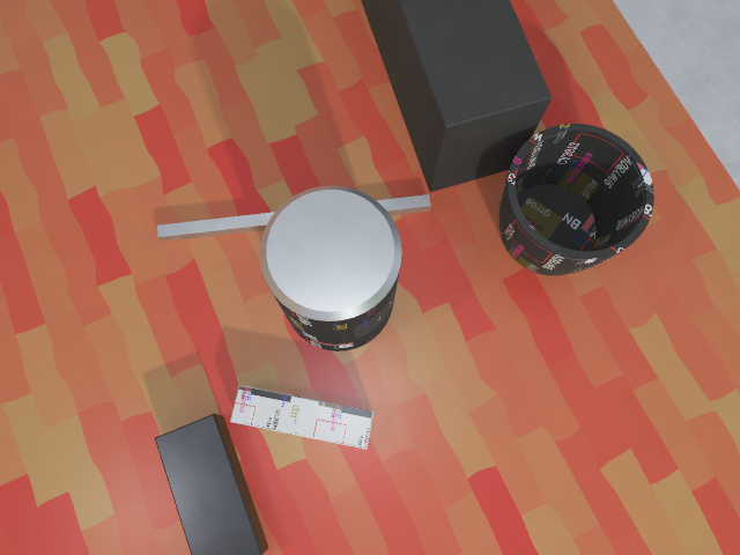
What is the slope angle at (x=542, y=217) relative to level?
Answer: 0°
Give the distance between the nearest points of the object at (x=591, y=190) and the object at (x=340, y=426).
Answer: 13.7 cm
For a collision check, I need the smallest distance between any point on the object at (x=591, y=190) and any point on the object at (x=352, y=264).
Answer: 7.6 cm
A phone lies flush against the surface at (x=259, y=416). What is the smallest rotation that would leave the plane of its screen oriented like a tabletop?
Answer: 0°
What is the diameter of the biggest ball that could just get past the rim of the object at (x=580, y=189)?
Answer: 7.9 cm
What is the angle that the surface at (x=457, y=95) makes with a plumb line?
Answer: 90°
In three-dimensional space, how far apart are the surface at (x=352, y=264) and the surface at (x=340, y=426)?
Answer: 11.4 cm
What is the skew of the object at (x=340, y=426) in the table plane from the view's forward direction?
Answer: 80°
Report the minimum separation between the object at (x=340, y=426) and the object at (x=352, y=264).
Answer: 3.4 cm
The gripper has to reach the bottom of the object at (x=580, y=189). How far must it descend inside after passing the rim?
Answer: 6.5 cm
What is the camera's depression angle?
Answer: 75°
